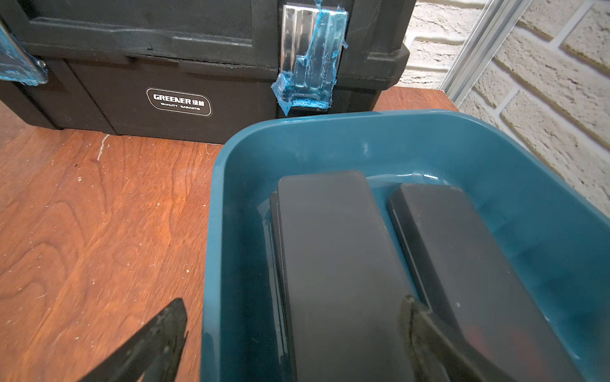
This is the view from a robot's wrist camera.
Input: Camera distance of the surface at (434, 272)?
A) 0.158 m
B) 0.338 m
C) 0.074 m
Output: A
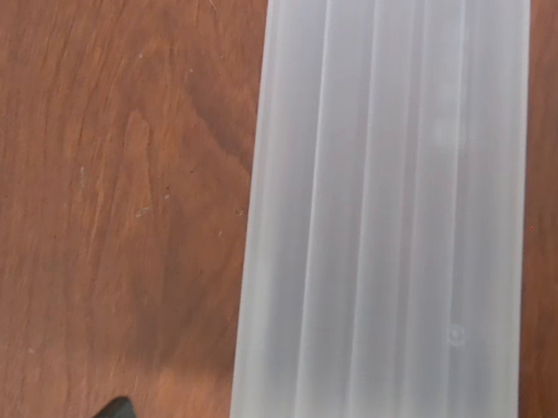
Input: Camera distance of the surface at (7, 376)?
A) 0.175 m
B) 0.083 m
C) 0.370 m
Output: A
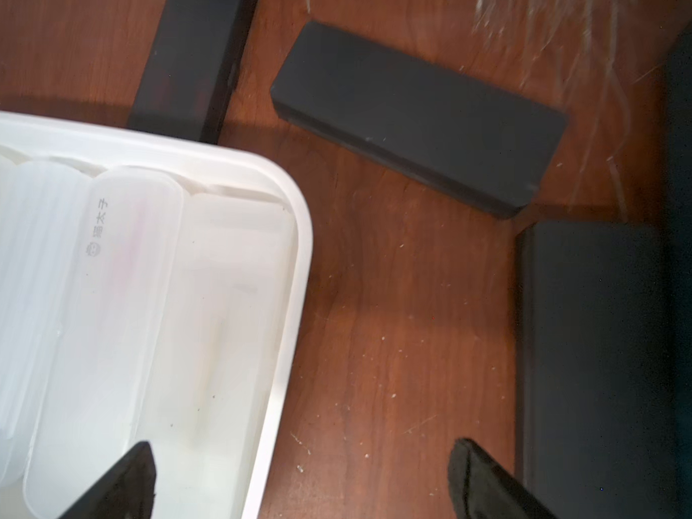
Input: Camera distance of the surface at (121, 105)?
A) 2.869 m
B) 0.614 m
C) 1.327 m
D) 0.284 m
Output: D
